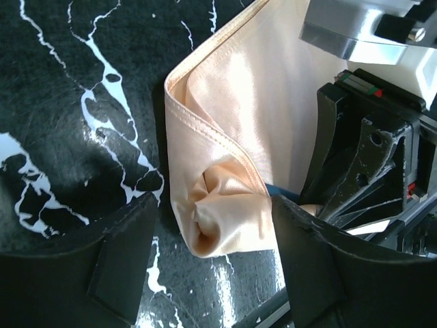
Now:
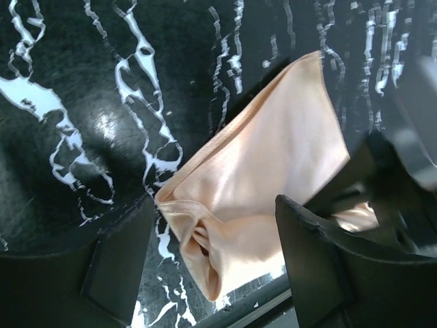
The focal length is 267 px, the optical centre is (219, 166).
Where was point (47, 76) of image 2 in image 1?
[1, 120]
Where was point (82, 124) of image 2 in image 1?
[48, 165]
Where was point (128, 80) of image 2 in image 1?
[96, 112]
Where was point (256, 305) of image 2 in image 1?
[258, 320]
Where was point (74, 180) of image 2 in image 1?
[46, 226]
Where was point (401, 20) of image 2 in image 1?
hidden
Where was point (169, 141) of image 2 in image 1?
[149, 170]
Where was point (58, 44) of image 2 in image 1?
[10, 82]
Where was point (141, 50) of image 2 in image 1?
[107, 77]
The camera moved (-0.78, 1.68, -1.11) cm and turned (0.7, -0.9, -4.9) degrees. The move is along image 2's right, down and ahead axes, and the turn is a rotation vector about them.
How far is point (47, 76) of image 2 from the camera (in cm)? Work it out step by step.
Same point in image 1: (1, 120)
Lens distortion: small
Without the rotation = (1, 120) rotated by (-0.7, 0.9, 4.9) degrees = (13, 106)
Disparity in x = 13 - 47 = -34 px
Pixels from centre = 13 - 219 = -206 px
Depth = (focal length * move right - pixels from centre * move ahead) / disparity = (267 * (-0.78) - (-206) * (-1.11)) / (-34) = (-208.26 - 228.66) / (-34) = -436.92 / (-34) = 12.9 cm
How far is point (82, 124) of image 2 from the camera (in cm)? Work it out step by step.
Same point in image 1: (48, 165)
Lens distortion: small
Without the rotation = (48, 165) rotated by (-0.7, 0.9, 4.9) degrees = (54, 154)
Disparity in y = 154 - 124 = 30 px
Pixels from centre = 154 - 166 = -12 px
Depth = (focal length * move down - pixels from centre * move ahead) / disparity = (267 * 1.68 - (-12) * (-1.11)) / 30 = (448.56 - 13.32) / 30 = 435.24 / 30 = 14.5 cm
